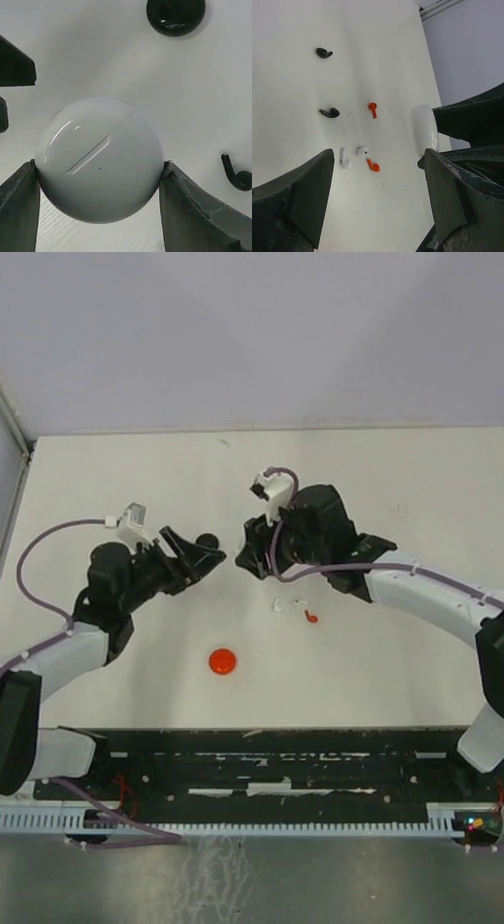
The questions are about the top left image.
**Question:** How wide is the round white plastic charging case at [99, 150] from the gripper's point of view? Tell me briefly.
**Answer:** I'd put it at 4.5 centimeters.

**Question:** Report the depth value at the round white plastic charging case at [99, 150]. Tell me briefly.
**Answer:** Maybe 13.0 centimeters.

